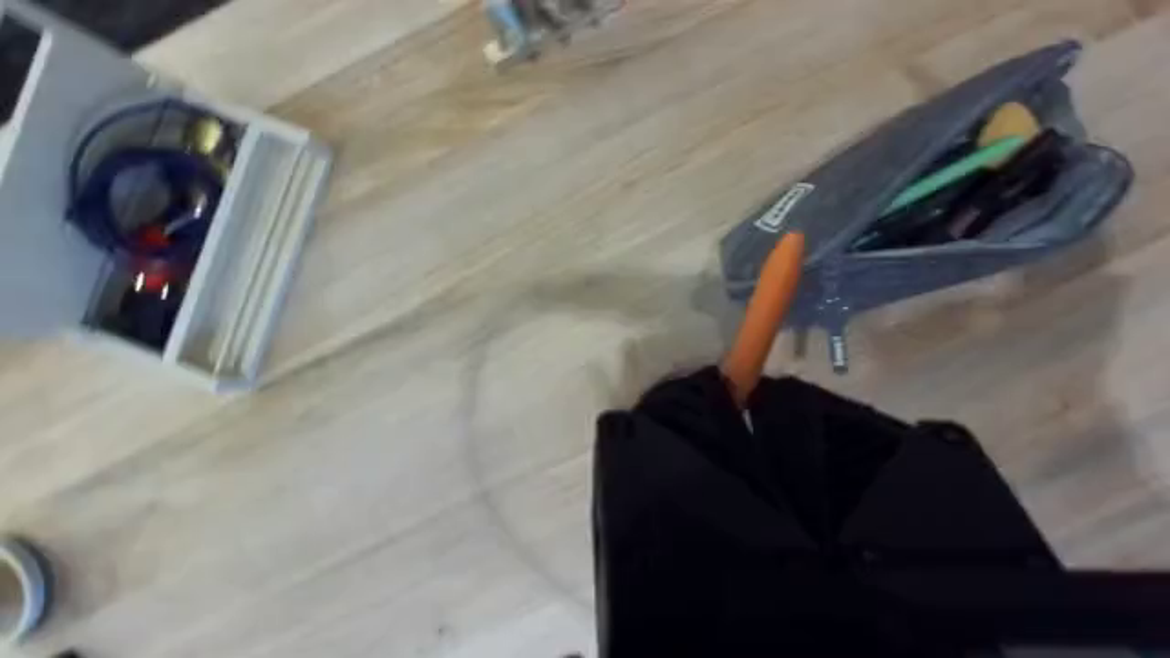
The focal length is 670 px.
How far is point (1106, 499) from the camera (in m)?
0.435
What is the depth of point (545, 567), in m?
0.466
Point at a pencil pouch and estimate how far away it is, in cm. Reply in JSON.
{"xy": [830, 207], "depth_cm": 38.0}
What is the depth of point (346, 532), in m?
0.480
